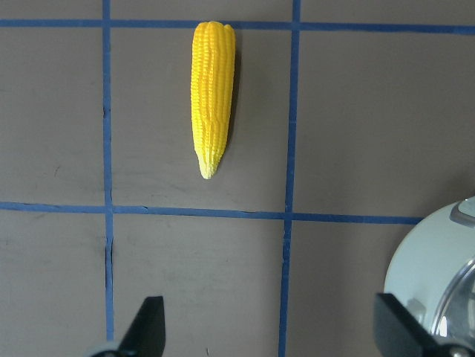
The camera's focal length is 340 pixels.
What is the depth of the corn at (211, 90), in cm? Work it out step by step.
Real size ≈ 18.6 cm
Endpoints: (208, 178), (214, 22)
Apparent size = √((214 - 208)² + (178 - 22)²) = 156 px
Distance from the camera = focal length · real size / apparent size = 340 · 18.6 / 156 = 40.5 cm
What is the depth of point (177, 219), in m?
0.466
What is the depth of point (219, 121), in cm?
41.5
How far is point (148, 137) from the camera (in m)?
0.455
